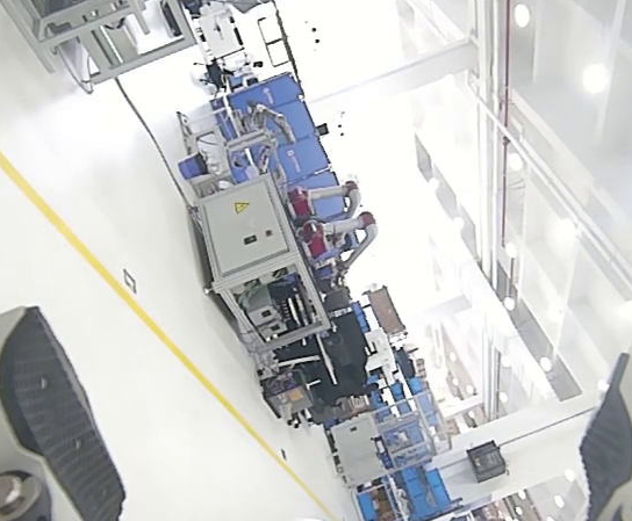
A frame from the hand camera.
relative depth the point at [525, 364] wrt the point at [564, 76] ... 1.44 meters.
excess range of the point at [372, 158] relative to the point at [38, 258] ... 5.34 meters.
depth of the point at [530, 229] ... 7.15 meters.
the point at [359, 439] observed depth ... 6.72 meters.
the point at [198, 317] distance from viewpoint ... 4.13 meters.
